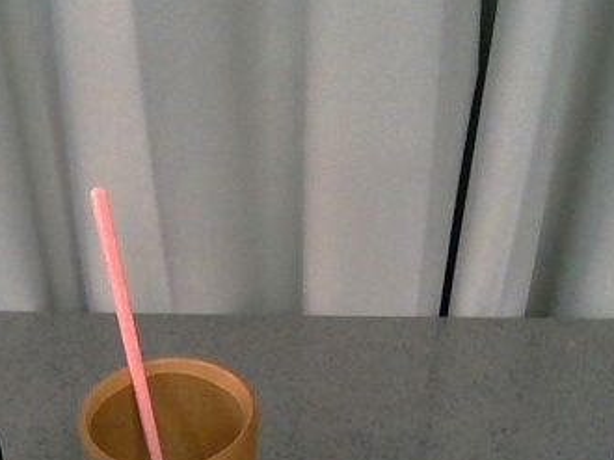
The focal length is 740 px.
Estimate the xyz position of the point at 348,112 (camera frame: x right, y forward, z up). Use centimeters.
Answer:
(3.0, 56.7, 8.7)

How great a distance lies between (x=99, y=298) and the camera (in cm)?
65.3

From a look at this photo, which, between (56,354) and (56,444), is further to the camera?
(56,354)

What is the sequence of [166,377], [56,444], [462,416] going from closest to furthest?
[166,377], [56,444], [462,416]

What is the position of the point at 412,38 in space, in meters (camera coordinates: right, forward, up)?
(0.072, 0.542, 0.134)

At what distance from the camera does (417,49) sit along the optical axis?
547 mm

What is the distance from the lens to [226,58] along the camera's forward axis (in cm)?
55.6

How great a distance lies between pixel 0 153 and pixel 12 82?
5.6cm

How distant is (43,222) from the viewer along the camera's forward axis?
635mm

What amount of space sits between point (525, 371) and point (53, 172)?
419mm

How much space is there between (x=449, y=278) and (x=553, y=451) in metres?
0.204

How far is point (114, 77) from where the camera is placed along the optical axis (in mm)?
537

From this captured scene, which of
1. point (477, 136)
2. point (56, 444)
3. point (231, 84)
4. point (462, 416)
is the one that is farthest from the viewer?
point (477, 136)

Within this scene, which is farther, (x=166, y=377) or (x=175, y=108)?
(x=175, y=108)

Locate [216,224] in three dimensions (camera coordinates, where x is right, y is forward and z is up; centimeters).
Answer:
(-7.6, 61.7, 0.4)

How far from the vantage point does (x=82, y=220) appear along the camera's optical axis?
2.050 feet

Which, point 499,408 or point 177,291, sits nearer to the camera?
point 499,408

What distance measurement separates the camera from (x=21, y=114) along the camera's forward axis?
587 mm

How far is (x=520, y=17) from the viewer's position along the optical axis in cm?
54.1

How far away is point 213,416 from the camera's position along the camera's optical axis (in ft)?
1.190

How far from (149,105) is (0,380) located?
239mm

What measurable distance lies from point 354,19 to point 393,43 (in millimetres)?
33

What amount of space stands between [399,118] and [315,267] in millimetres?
145
